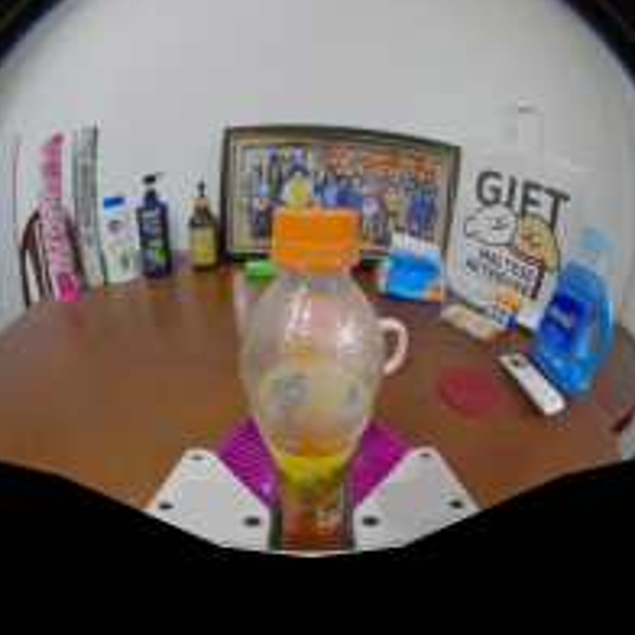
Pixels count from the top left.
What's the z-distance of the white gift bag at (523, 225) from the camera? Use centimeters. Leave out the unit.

41.7

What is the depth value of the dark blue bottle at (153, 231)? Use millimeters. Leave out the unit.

539

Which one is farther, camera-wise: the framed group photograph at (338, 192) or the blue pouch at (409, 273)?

framed group photograph

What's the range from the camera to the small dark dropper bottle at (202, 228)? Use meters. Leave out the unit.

0.590

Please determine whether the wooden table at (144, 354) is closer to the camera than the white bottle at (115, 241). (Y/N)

Y

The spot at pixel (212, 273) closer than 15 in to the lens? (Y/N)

N

